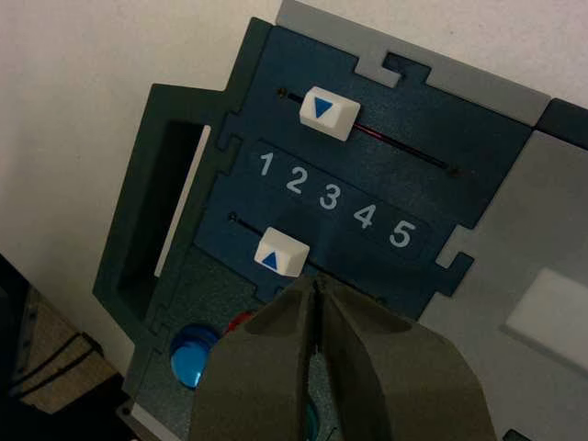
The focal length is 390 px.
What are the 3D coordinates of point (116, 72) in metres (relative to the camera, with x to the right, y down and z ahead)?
(-0.134, -0.112, 0.292)

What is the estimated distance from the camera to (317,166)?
151 millimetres

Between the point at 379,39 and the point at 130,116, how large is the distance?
21.8cm

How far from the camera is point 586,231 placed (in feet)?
0.40

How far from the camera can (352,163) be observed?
146mm

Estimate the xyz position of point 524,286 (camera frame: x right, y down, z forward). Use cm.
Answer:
(7.8, 2.2, 13.2)

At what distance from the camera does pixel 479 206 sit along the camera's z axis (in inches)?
5.22

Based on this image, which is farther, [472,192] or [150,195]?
[150,195]

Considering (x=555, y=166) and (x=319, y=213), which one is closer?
(x=555, y=166)

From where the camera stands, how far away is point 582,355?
0.13 meters

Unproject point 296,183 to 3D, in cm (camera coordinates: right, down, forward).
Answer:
(0.1, -1.5, 15.5)

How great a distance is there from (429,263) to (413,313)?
20 millimetres

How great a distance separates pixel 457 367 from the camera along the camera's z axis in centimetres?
7.3

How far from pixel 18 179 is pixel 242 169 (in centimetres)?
29.7

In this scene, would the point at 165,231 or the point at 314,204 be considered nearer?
the point at 314,204

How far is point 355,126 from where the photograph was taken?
0.14m

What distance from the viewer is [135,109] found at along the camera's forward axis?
29.0 cm

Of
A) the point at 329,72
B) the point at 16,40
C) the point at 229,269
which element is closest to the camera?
the point at 329,72

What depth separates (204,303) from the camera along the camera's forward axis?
0.18 metres

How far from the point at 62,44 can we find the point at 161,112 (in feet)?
0.68

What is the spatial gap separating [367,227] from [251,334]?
0.242 feet

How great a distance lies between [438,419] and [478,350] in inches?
3.23

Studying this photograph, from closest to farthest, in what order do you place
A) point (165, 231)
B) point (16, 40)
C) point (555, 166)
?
point (555, 166), point (165, 231), point (16, 40)
